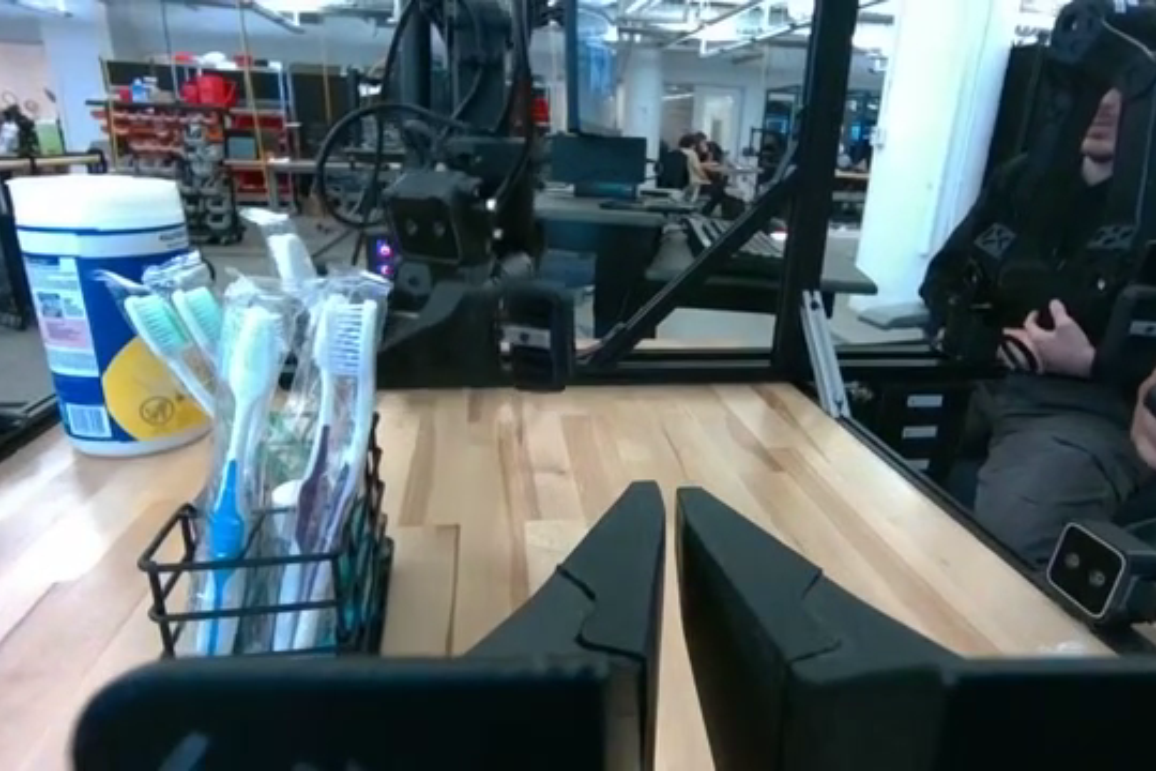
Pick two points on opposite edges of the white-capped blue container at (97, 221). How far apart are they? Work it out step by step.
True size ≈ 23.3 cm
Edges: (92, 176), (140, 453)
Apparent size = √((140 - 92)² + (453 - 176)²) = 281 px
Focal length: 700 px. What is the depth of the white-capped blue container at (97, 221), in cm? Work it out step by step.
Distance from the camera = focal length · true size / apparent size = 700 · 23.3 / 281 = 58.0 cm
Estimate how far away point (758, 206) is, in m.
0.804
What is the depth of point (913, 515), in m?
0.583
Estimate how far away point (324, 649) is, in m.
0.313
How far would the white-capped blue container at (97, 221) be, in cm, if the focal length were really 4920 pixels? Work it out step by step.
Distance from the camera = focal length · true size / apparent size = 4920 · 23.3 / 281 = 408.0 cm
